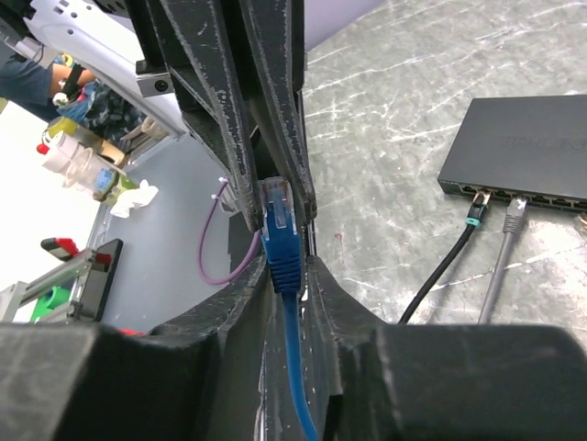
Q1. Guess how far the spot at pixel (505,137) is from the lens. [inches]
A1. 13 inches

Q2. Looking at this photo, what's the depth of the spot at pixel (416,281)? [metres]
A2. 0.33 metres

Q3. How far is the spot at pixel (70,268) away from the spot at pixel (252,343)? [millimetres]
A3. 784 millimetres

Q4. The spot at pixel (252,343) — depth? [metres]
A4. 0.11 metres

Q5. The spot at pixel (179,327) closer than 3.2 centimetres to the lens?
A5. No

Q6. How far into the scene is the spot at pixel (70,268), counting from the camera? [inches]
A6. 29 inches

